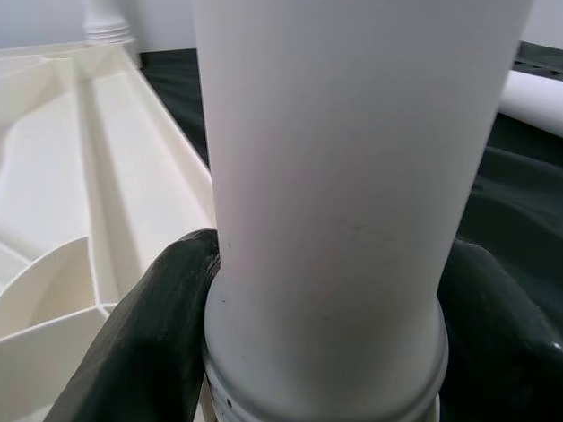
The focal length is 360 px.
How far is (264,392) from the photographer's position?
0.187 feet

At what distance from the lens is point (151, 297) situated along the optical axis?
0.06m

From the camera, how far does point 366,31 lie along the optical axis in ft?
0.13

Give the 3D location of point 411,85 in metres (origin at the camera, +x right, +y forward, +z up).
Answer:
(0.016, 0.044, 0.015)

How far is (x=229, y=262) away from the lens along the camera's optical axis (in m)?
0.06

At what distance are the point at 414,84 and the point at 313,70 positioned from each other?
1.2cm

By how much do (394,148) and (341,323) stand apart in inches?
1.03

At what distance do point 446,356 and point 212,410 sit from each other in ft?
0.14

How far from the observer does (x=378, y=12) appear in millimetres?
40

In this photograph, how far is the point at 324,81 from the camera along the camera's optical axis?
44 mm

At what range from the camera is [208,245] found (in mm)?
75

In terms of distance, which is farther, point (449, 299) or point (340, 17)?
point (449, 299)

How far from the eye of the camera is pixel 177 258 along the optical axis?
7.0 cm

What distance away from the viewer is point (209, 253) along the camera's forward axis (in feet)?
0.24

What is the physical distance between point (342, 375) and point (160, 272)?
36 mm

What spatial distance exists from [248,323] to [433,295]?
0.03 m

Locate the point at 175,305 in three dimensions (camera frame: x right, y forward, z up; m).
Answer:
(-0.017, 0.059, -0.015)

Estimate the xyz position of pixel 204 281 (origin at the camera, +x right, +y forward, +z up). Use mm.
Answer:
(-14, 67, -13)
